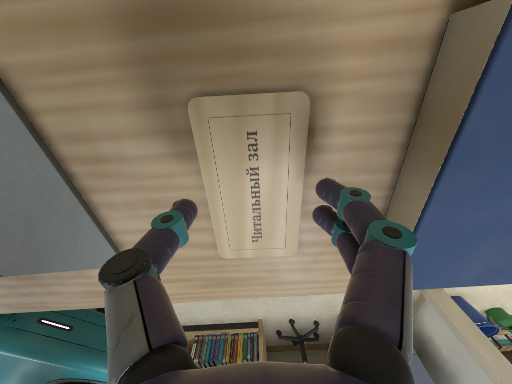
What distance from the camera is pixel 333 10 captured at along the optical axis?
10.1 cm

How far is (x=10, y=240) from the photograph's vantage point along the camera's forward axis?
177 mm

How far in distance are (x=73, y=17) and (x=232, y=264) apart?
0.707 feet

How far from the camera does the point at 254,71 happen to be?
11.5cm

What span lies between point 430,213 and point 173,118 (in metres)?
0.19

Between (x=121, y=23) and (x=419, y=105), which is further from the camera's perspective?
(x=419, y=105)

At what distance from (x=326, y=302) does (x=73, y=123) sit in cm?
212.4

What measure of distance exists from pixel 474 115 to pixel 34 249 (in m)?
0.35

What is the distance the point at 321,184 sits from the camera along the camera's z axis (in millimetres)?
106

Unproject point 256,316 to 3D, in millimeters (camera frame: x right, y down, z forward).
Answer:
(5, 1255, 1890)

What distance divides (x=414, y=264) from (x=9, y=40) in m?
0.31

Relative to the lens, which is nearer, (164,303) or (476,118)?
(164,303)

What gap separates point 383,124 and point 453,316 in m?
2.20

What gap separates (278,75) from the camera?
0.12 meters

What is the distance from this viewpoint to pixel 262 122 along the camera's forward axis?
4.98 inches

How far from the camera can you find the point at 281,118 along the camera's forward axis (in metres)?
0.12

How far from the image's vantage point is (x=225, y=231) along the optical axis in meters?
0.17

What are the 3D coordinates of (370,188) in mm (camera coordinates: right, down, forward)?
(96, -3, 157)

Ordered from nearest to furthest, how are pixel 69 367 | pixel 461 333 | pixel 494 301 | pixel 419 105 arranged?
pixel 419 105, pixel 69 367, pixel 461 333, pixel 494 301

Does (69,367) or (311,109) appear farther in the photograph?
(69,367)

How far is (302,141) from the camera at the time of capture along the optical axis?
13.3 cm

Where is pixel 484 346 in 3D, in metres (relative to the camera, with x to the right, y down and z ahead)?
(1.568, 1.060, 1.286)

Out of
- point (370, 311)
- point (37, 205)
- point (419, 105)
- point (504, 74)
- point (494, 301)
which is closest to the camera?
point (370, 311)
